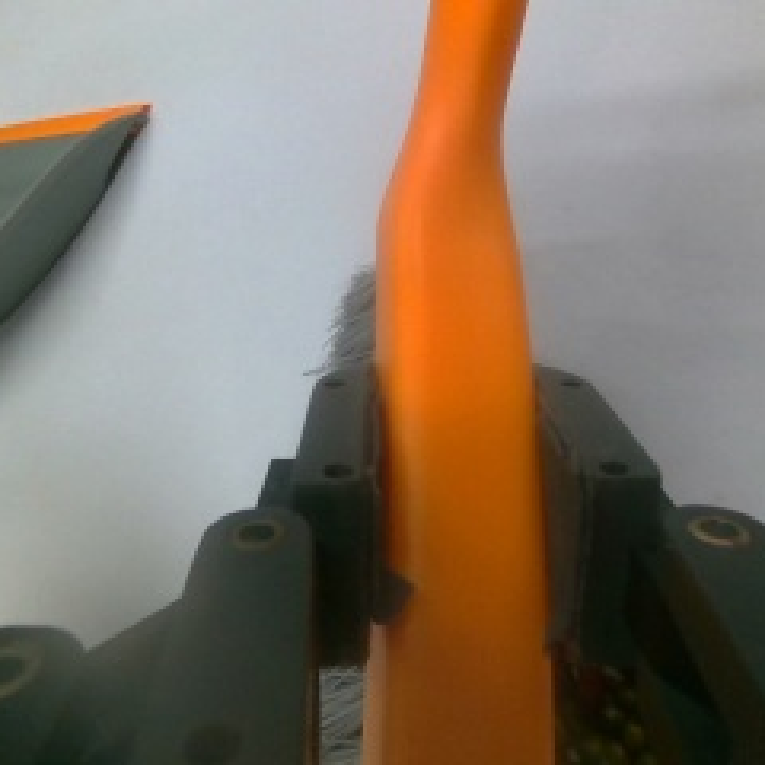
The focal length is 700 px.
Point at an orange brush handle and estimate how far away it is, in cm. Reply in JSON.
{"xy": [460, 680], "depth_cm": 7.5}
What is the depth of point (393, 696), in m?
0.077
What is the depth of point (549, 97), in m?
0.181
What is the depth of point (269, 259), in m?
0.205
